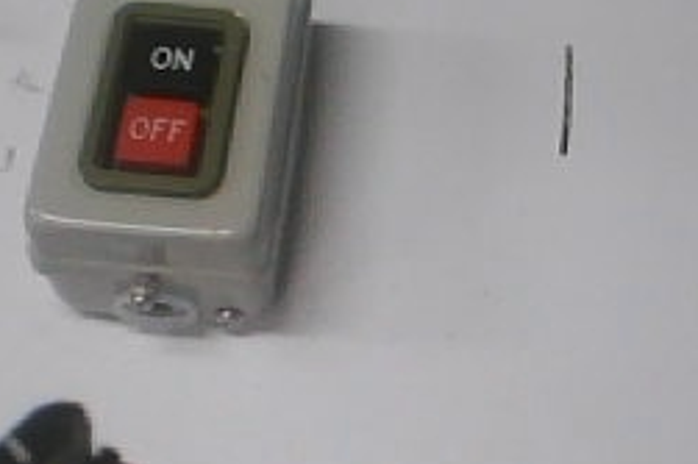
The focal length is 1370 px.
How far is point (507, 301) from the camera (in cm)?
35.9
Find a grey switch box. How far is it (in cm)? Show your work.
Position in the image: (176, 109)
Opposite edges: (51, 104), (299, 139)
Apparent size = √((299 - 51)² + (139 - 104)²) = 250 px
Physical size ≈ 6.1 cm
Distance from the camera = focal length · physical size / apparent size = 1370 · 6.1 / 250 = 33.4 cm
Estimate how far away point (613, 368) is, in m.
0.351
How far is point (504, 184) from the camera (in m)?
0.377
